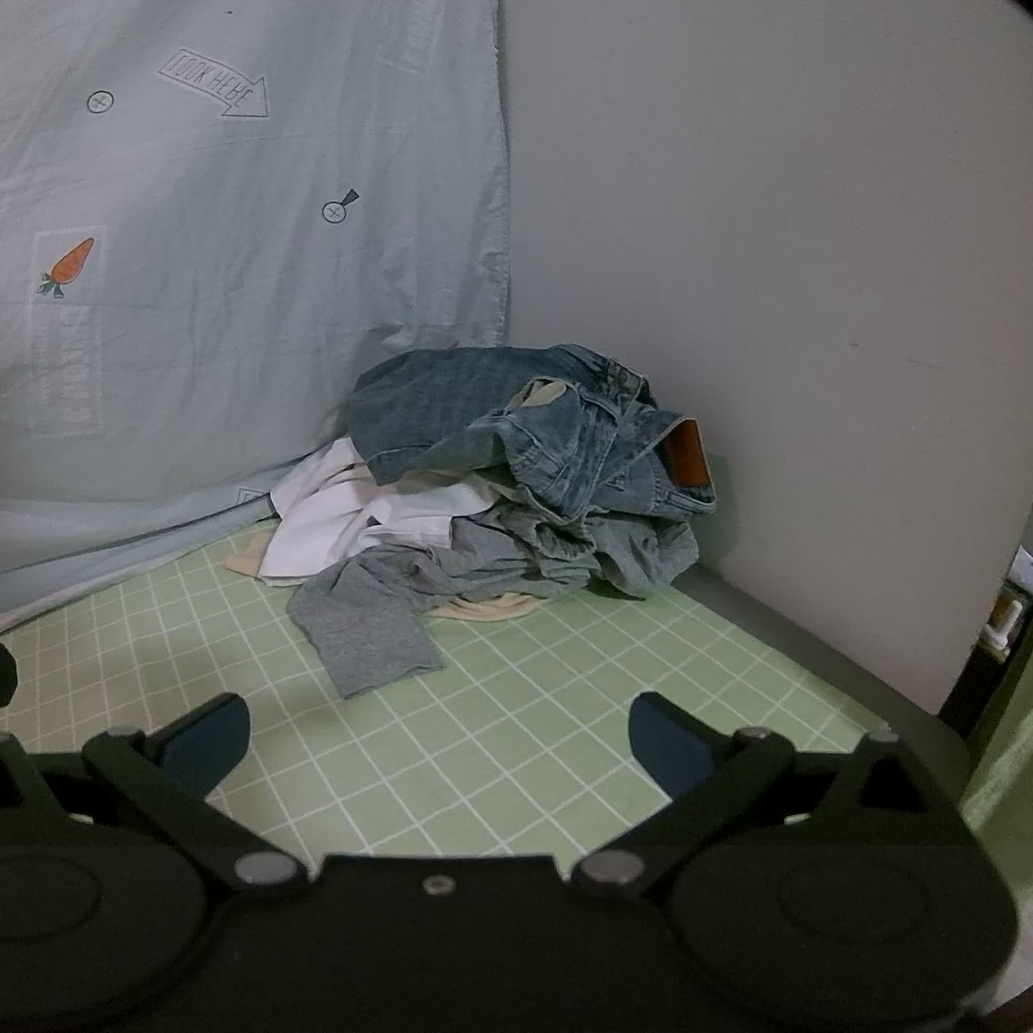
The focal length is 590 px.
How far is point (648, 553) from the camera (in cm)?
56.4
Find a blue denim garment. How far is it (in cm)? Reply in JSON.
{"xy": [574, 424], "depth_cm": 50.2}
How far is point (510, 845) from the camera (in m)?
0.366
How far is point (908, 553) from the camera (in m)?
0.403
